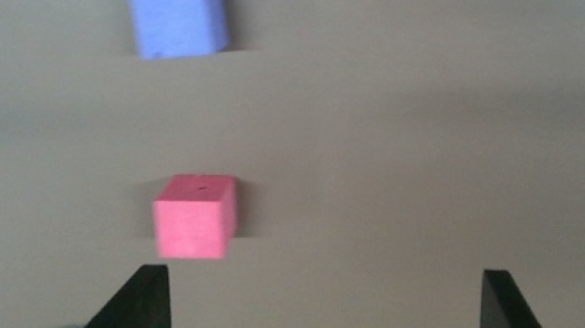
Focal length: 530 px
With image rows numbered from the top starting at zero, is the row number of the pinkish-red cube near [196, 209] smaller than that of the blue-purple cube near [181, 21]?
no
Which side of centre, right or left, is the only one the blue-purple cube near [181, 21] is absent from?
right
